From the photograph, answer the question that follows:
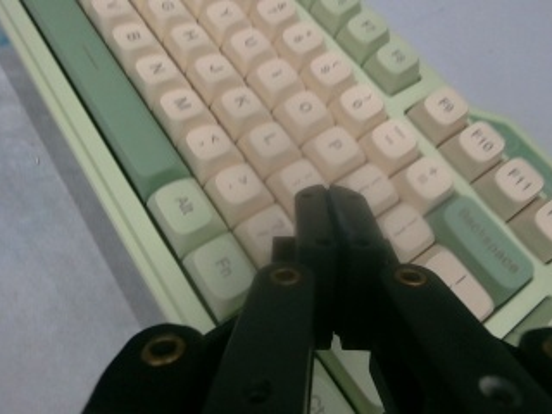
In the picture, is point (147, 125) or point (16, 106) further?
point (16, 106)

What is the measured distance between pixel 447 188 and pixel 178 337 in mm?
102

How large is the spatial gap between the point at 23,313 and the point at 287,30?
0.140m

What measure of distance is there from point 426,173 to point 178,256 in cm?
8.8

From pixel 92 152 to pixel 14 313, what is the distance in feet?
0.190

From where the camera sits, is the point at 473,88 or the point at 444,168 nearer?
the point at 444,168

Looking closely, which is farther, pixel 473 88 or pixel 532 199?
pixel 473 88

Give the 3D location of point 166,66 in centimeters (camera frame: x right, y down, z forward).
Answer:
(-4.1, -5.3, 14.3)

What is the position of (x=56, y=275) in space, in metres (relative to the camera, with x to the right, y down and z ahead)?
(-0.076, 0.024, 0.133)

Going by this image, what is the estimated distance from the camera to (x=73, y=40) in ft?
0.472

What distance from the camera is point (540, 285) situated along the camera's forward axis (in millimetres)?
122

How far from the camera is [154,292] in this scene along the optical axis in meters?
0.116

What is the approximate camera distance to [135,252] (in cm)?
12.0

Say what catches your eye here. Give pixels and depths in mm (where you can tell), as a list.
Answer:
- cream keys [302, 185]
- green Backspace key [483, 247]: 119 mm

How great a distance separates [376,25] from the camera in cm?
15.4

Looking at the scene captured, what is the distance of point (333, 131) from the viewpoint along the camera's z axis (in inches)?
5.32

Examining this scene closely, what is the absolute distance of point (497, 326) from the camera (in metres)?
0.116

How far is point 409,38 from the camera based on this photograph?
21.5cm
